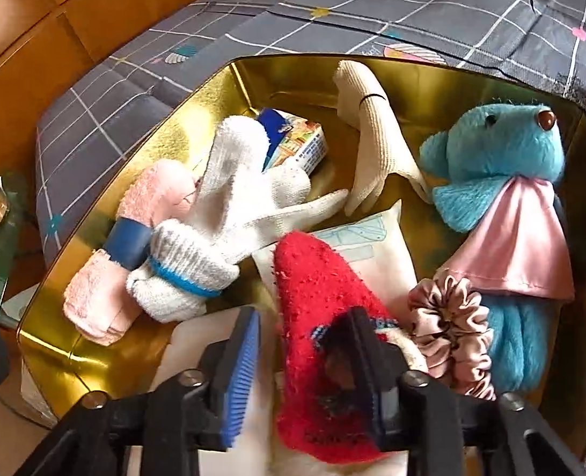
> How distant is the blue teddy @ (498,159) from the pink scrunchie @ (449,330)? Spell it out.
three inches
> I'd like the distance from the camera to the blue teddy @ (498,159). Spell it out.
five inches
> The rolled pink towel @ (122,261) is how far from the camera? Spell it out.
seven inches
> Which one is deeper in the image, the red fuzzy sock @ (315,320) or the point at (60,209)?
the point at (60,209)
> Need depth of the cream glove @ (369,132) from the camera. Spell it out.
seven inches
> Of the two, the point at (236,341) and the point at (48,306), which one is farther back?
the point at (48,306)
> I'd like the distance from the camera to the point at (243,385). Spell it out.
three inches
> From where this photo was taken, how far away is the pink scrunchie @ (449,330)? Spell it out.
four inches
